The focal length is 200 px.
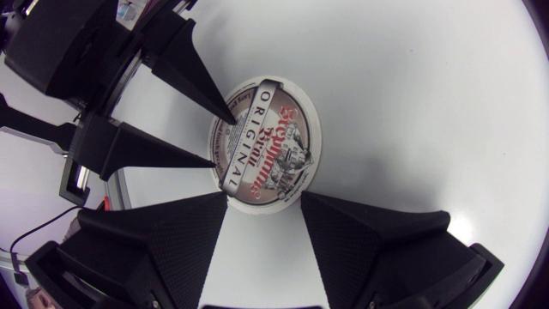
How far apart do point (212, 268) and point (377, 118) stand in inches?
7.37

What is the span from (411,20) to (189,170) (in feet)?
0.743

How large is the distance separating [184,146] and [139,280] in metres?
0.171

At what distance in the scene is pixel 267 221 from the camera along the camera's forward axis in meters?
0.129

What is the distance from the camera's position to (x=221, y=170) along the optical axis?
148 millimetres

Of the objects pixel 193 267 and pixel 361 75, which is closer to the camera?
pixel 193 267

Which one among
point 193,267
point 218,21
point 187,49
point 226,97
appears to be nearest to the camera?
point 193,267

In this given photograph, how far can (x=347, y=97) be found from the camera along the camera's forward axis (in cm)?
10.5

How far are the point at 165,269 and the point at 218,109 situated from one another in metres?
0.101

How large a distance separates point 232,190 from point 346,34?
13.6 centimetres

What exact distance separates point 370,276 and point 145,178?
0.302 meters

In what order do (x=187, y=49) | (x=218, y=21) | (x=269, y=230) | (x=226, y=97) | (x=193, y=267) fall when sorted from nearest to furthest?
(x=193, y=267), (x=187, y=49), (x=269, y=230), (x=226, y=97), (x=218, y=21)

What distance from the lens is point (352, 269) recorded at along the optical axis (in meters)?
0.061

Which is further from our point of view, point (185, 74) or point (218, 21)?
point (218, 21)

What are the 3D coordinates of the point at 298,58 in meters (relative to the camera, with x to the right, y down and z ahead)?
(0.022, -0.060, 0.126)

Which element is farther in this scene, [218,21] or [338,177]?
[218,21]

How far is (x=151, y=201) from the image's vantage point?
238mm

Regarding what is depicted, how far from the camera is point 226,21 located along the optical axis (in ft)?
0.583

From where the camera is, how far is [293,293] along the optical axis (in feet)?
0.362

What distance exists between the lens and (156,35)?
0.281 feet

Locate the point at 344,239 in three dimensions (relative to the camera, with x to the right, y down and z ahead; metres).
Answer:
(0.032, 0.040, 0.071)

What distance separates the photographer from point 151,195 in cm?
23.8

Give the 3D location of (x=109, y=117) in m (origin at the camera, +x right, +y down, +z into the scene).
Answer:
(-0.096, -0.017, 0.089)
